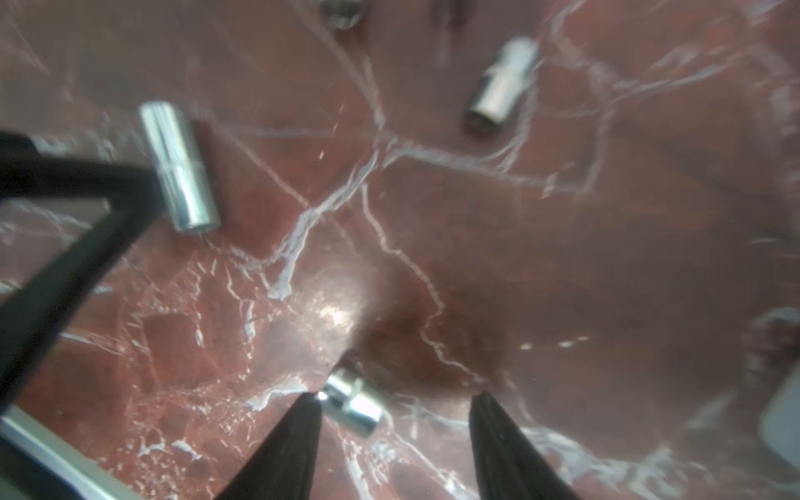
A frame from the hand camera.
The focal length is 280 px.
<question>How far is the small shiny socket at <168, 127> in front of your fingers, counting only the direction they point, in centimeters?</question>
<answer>5.8 centimeters</answer>
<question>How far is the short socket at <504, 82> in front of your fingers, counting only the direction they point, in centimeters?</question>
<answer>5.0 centimeters</answer>
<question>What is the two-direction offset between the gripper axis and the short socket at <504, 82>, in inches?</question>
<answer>right 1.5 inches / up 3.6 inches</answer>
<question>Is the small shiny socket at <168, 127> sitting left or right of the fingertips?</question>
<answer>left</answer>
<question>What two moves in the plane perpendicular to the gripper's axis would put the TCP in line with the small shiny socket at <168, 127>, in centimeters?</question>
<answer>left 9.2 centimeters / up 7.7 centimeters</answer>
